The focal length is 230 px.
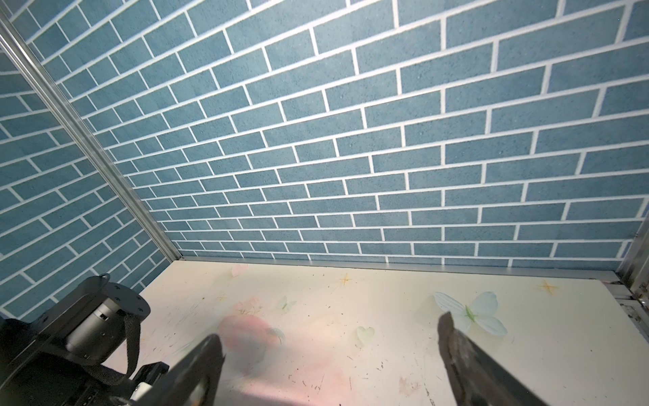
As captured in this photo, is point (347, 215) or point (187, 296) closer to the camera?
point (347, 215)

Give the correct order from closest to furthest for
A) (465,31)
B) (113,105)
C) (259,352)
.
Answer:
(465,31)
(259,352)
(113,105)

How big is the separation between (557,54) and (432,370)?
447mm

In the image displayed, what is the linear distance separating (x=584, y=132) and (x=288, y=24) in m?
0.464

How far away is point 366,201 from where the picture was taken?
1.616ft

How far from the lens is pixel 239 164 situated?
54.3cm

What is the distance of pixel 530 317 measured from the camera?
0.379 metres

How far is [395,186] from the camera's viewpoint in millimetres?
455

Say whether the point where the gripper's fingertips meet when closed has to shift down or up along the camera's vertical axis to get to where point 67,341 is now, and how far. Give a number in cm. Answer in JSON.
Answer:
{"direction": "down", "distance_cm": 6.3}

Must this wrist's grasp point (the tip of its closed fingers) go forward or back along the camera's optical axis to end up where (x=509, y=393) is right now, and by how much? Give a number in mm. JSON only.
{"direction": "back", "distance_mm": 34}

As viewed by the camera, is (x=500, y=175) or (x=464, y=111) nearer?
(x=464, y=111)

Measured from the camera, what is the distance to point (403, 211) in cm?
47.9

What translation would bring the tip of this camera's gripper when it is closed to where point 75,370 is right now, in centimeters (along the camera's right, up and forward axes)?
(-25.5, -9.9, 13.3)

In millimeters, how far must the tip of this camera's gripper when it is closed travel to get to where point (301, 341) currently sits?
406

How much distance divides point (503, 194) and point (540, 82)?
0.165 meters

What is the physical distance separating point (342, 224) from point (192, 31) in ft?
1.495

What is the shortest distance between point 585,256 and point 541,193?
15.9 centimetres

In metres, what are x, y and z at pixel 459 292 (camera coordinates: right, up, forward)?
(0.257, -0.150, 0.445)

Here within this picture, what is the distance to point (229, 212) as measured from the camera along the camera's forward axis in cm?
64.8

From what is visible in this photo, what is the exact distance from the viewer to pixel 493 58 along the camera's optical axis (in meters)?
0.314

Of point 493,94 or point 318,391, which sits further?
point 318,391

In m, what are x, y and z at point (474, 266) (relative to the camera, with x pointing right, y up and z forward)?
(0.317, -0.113, 0.494)

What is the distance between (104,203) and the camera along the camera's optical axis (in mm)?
676

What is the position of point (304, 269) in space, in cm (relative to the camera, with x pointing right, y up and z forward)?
(-6.2, -14.8, 60.9)

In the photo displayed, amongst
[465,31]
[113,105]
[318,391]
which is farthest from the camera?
[113,105]

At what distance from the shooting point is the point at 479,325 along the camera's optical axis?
39.0 centimetres

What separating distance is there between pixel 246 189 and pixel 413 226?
41.1cm
